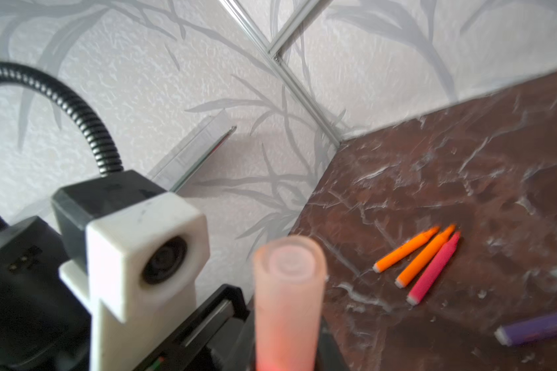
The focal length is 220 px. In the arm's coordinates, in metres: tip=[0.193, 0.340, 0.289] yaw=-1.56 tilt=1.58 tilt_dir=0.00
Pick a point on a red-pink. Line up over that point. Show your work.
Red-pink: pixel (433, 267)
Where the gripper would land: (280, 315)
Error right in the picture ≈ 0.046 m
Error up in the picture ≈ 0.176 m
Picture right, in the arm's axes = (cos(yaw), sin(yaw)) = (cos(-1.56), sin(-1.56)) = (0.011, -1.000)
Picture up, in the arm's axes = (-sin(yaw), cos(yaw)) = (1.000, 0.011)
Move = error right · picture right + error up · picture up = 0.046 · (0.011, -1.000) + 0.176 · (1.000, 0.011) = (0.177, -0.044) m
New position = tip + move = (0.193, 0.340) + (0.177, -0.044) = (0.370, 0.296) m
Length of the move = √(0.177² + (-0.044)²) = 0.182 m
Lined up before the move (within 0.02 m)? 0.182 ≥ 0.02, so no
